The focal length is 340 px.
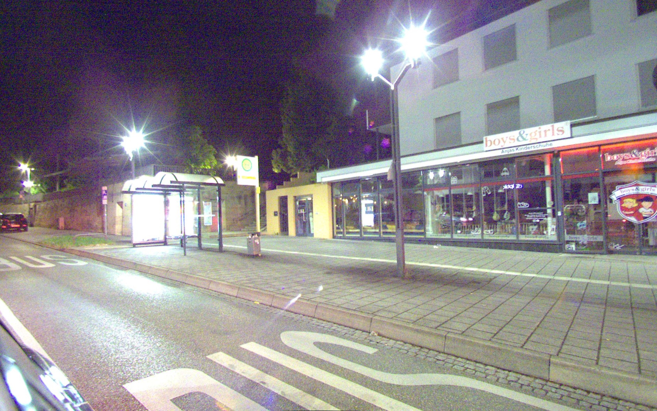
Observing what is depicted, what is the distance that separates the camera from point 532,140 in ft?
32.5

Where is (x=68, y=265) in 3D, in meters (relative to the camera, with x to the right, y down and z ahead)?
(-7.70, 1.79, 10.31)

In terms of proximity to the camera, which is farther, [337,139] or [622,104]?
[337,139]

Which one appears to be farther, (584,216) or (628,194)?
(584,216)

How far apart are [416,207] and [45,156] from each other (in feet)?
209

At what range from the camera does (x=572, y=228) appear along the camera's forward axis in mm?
10183

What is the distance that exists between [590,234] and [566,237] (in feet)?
3.00

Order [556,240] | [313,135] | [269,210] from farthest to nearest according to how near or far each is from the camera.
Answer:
1. [313,135]
2. [269,210]
3. [556,240]

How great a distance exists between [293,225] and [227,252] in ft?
21.7

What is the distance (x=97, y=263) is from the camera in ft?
36.1

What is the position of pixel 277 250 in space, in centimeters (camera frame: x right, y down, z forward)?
(-175, 170, 1308)

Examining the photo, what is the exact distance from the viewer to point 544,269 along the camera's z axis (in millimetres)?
7726

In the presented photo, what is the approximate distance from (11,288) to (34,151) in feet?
211

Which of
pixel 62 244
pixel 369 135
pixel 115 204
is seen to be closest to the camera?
pixel 62 244

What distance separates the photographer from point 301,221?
19.4m

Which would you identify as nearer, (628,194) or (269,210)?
(628,194)

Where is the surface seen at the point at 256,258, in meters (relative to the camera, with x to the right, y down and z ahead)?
(-2.16, 1.68, 10.97)

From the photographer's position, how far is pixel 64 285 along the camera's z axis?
7233mm

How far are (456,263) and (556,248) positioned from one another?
3648 millimetres

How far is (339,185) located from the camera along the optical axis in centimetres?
1736

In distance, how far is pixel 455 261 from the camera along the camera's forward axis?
9136mm

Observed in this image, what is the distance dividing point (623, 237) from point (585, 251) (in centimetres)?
302

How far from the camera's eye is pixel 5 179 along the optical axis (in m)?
53.3
